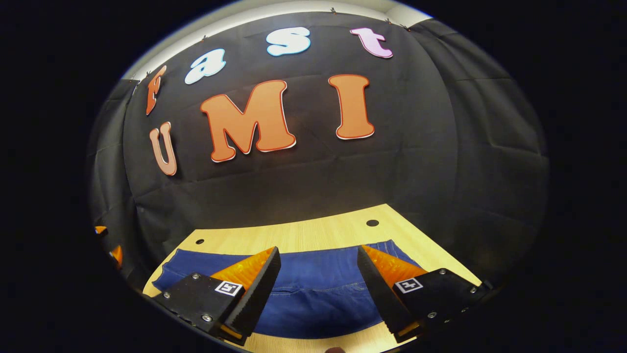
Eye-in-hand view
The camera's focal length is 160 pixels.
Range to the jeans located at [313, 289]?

309 millimetres

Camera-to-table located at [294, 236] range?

576 millimetres

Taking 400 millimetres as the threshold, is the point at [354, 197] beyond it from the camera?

yep

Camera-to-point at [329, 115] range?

509 millimetres

